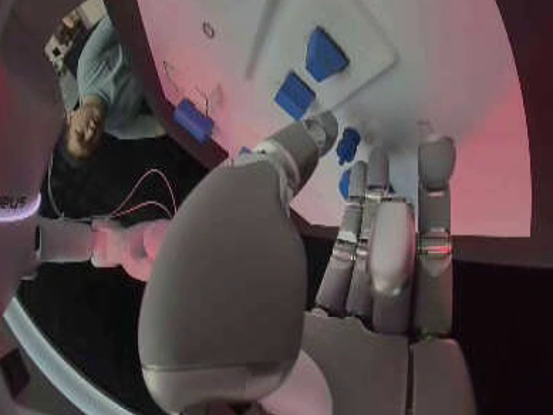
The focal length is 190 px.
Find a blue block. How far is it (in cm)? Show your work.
Position in the image: (324, 57)
Endpoints: (309, 38), (335, 74)
Size in the image = sqrt((335 - 309)^2 + (74 - 38)^2) = 44 px
Physical size: about 2.0 cm
Depth = focal length * physical size / size in the image = 190 * 2.0 / 44 = 8.6 cm
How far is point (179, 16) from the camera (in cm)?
11.4
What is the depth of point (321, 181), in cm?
24.2
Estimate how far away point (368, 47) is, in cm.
7.9
